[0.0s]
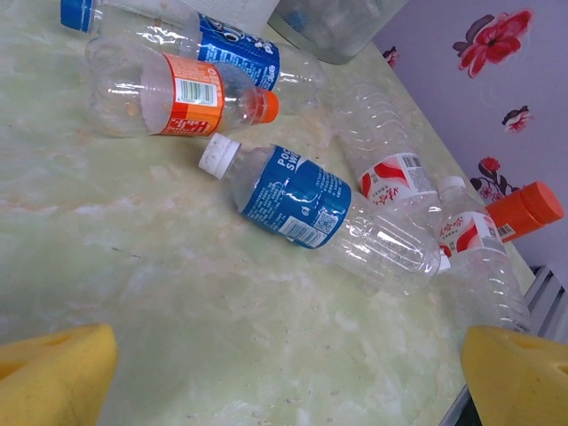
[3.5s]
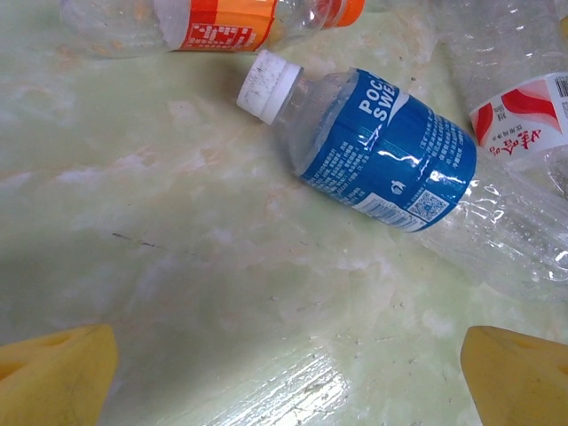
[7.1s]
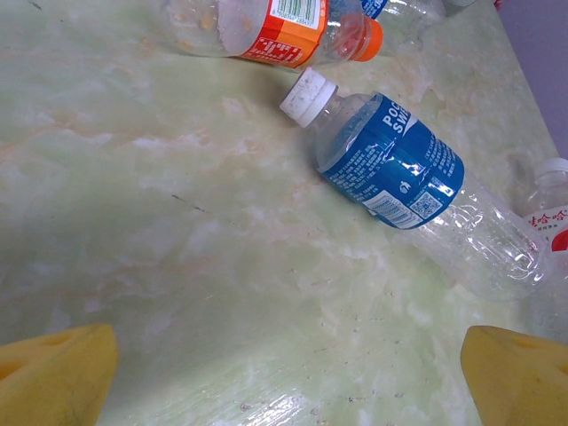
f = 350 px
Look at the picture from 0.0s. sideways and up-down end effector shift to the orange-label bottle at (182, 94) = 7.5 cm left, 2.7 cm up
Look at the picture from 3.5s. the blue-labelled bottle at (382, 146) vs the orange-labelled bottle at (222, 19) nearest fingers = the blue-labelled bottle
